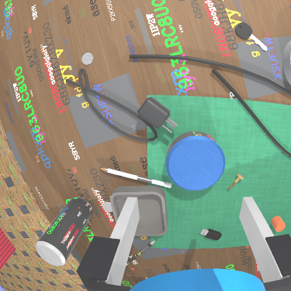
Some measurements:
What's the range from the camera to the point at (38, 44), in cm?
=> Looking through the camera, the point at (38, 44) is about 27.6 centimetres away.
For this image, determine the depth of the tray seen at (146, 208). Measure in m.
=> The tray seen at (146, 208) has a depth from the camera of 0.330 metres.
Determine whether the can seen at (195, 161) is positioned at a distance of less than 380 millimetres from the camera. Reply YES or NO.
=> YES
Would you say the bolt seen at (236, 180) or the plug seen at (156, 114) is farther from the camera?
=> Of the two, the bolt seen at (236, 180) and the plug seen at (156, 114), the farther is the bolt.
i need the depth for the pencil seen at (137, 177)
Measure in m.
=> In camera coordinates, the pencil seen at (137, 177) has a depth of 0.309 metres.
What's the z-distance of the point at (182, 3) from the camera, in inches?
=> The point at (182, 3) is at a depth of 9.0 inches.
